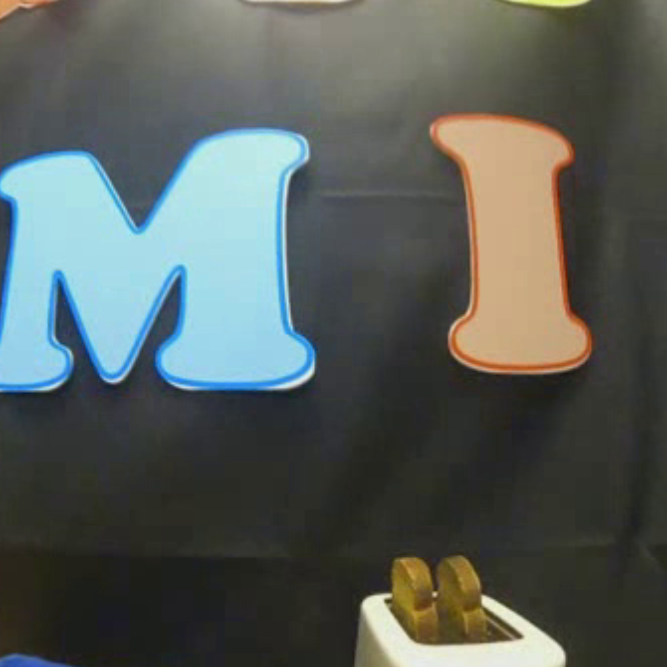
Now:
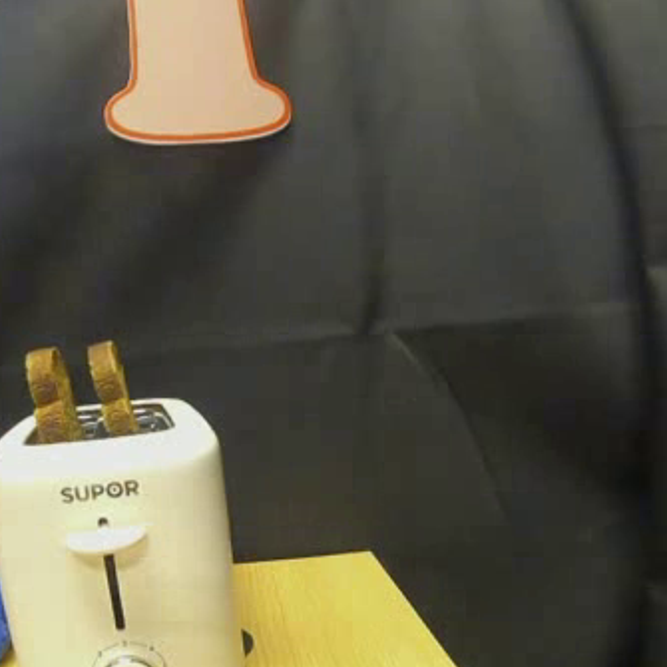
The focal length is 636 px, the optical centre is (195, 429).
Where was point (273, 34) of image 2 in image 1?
[581, 264]
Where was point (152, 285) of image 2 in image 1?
[464, 491]
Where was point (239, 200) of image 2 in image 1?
[541, 421]
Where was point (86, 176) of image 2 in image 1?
[420, 386]
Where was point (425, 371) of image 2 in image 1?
[666, 578]
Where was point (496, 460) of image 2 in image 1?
out of view
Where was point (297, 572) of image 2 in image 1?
out of view
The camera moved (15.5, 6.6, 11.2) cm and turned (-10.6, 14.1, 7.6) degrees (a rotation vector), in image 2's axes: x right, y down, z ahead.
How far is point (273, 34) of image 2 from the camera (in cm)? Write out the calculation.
Match in image 1: (581, 264)
Lens distortion: too large to triangulate
Depth by eye ≈ 47.1 cm
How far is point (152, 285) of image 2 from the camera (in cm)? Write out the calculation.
Match in image 1: (464, 491)
Lens distortion: too large to triangulate
Depth by eye ≈ 50.5 cm
